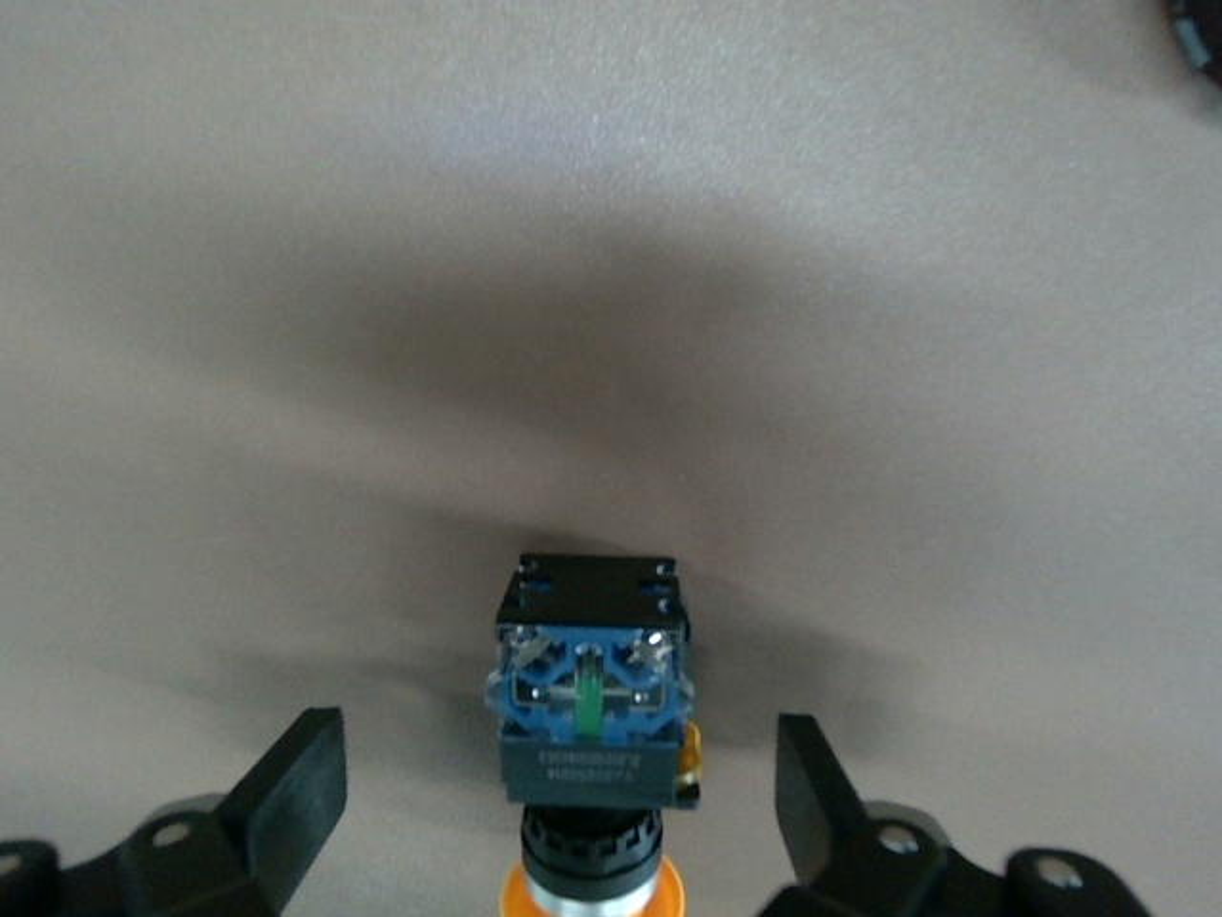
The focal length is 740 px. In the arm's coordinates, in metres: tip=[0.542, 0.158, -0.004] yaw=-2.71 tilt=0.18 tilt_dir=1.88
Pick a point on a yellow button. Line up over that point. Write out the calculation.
Yellow button: pixel (589, 736)
Going straight down, the gripper lands at: (567, 730)
Error right in the picture ≈ 0.006 m
Error up in the picture ≈ 0.020 m
Picture right, in the arm's axes = (cos(yaw), sin(yaw)) = (cos(-2.71), sin(-2.71)) = (-0.908, -0.418)
Picture up, in the arm's axes = (-sin(yaw), cos(yaw)) = (0.418, -0.908)
Move = error right × picture right + error up × picture up = 0.006 × (-0.908, -0.418) + 0.020 × (0.418, -0.908) = (0.003, -0.021) m
Goal = tip + move = (0.542, 0.158) + (0.003, -0.021) = (0.545, 0.137) m
Distance to move = √(0.003² + (-0.021)²) = 0.021 m
Lined up already (within 0.02 m)? 0.021 ≥ 0.02, so no
